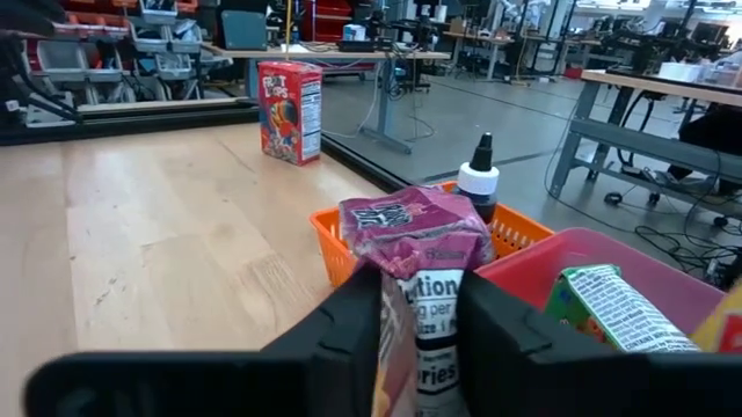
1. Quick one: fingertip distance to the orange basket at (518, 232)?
Approximately 21.8 centimeters.
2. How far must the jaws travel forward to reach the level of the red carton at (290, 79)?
37.4 centimeters ahead.
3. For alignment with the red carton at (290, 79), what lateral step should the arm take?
About 10.9 centimeters to the left, I think.
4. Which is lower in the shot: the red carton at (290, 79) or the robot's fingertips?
In the shot, the robot's fingertips appear lower than the red carton at (290, 79).
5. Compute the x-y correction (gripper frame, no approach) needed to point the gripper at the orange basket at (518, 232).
It's 10.6 centimeters to the right and 6.6 centimeters down in the gripper's frame.
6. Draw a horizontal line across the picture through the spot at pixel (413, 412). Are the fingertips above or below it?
In the picture, the fingertips are above the spot at pixel (413, 412).
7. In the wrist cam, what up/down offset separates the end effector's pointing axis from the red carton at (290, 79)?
That's 4.6 centimeters up, gripper frame.
